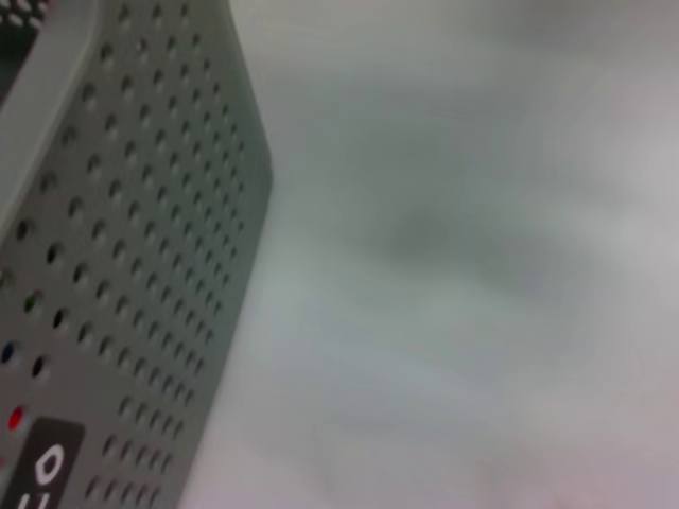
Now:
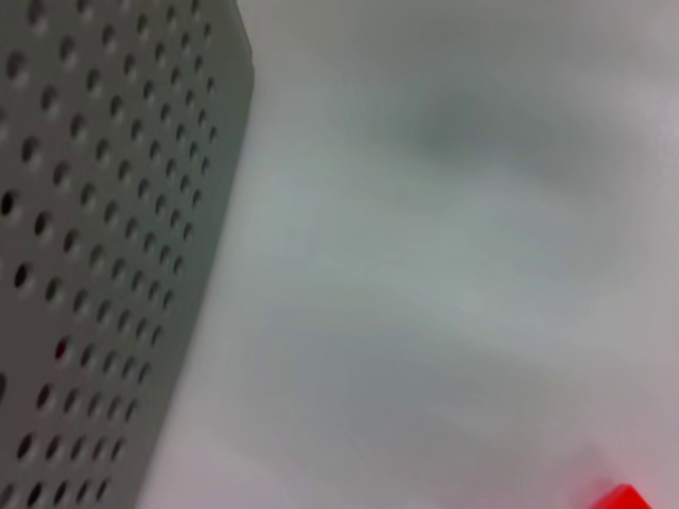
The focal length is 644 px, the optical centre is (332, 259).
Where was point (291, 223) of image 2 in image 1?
[301, 302]
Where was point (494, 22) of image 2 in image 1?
[475, 137]
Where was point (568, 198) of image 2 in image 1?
[538, 287]
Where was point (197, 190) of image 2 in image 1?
[226, 274]
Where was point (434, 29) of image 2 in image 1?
[425, 141]
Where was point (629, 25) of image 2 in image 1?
[588, 143]
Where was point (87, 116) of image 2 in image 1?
[156, 220]
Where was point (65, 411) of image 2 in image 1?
[119, 459]
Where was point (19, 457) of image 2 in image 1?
[85, 495]
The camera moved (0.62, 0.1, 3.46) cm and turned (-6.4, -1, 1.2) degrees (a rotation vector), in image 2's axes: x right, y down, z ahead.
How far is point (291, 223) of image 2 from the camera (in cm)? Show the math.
Match in image 1: (301, 302)
Lens distortion: small
With the camera's turn undone = (301, 302) rotated by (6.4, 1, -1.2) degrees = (312, 231)
Parallax in x = 312 − 291 = 21 px
Pixels from centre = 312 − 332 = -20 px
Depth = (focal length × move right − pixels from centre × move ahead) / parallax = (644 × 0.62 − (-20) × 3.46) / 21 = (399.28 − (-69.2)) / 21 = 468.48 / 21 = 22.3 cm
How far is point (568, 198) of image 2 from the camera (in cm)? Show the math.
Match in image 1: (538, 287)
Lens distortion: small
With the camera's turn undone = (538, 287) rotated by (6.4, 1, -1.2) degrees = (551, 210)
Parallax in x = 551 − 568 = -17 px
Pixels from centre = 551 − 332 = 219 px
Depth = (focal length × move right − pixels from centre × move ahead) / parallax = (644 × 0.62 − 219 × 3.46) / (-17) = (399.28 − 757.74) / (-17) = -358.46 / (-17) = 21.1 cm
